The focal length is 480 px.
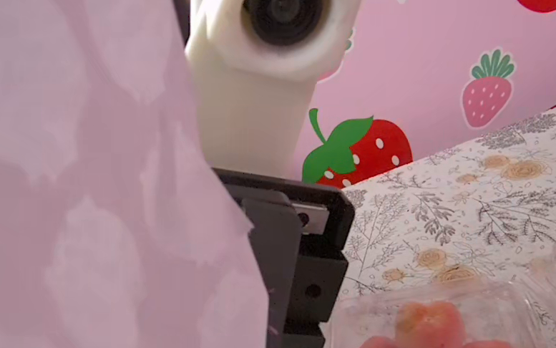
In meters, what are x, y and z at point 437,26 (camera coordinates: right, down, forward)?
(0.203, -0.174, 0.701)

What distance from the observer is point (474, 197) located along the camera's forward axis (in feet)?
1.857

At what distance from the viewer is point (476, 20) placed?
2.308 ft

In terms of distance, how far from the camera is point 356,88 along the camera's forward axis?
715 mm

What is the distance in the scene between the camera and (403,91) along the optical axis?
0.724 metres

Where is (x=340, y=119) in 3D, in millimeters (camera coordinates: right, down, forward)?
(85, -68, 727)

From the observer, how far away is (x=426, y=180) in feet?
2.066

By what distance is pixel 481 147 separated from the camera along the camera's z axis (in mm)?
655

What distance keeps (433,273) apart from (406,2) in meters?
0.360

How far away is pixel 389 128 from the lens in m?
0.739

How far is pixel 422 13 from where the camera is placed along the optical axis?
69.3cm

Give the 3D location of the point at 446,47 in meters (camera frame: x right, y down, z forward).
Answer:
(0.219, -0.150, 0.711)

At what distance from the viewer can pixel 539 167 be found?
1.879ft
